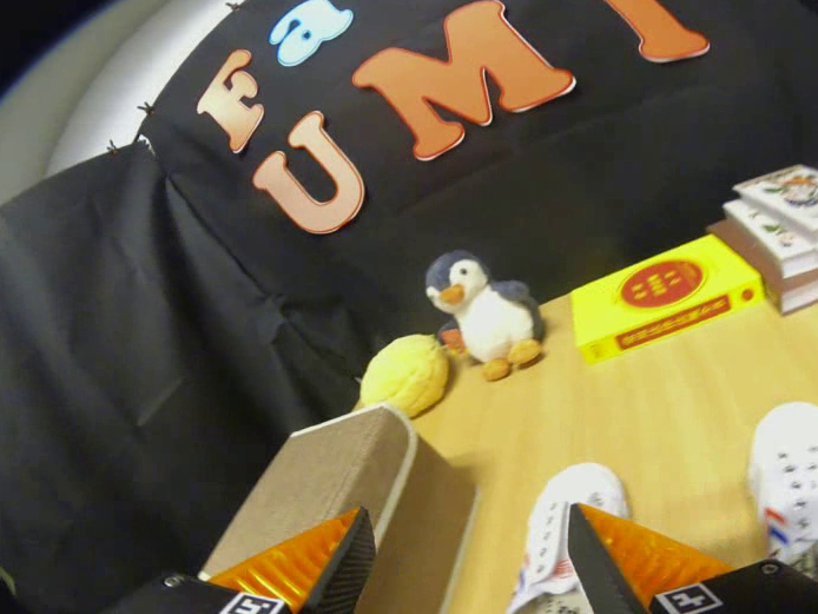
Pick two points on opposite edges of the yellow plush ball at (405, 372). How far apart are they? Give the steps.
Real size ~ 13.3 cm
Edges: (369, 364), (446, 382)
Size in pixels = sqrt((446 - 369)**2 + (382 - 364)**2) = 79 px
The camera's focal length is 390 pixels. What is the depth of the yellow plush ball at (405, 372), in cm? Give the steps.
Distance = focal length * real size / size in pixels = 390 * 13.3 / 79 = 65.7 cm
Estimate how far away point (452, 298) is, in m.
0.57
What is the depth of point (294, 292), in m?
1.07
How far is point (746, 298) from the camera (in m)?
0.40
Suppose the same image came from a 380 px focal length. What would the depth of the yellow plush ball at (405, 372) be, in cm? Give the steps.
Distance = focal length * real size / size in pixels = 380 * 13.3 / 79 = 64.0 cm
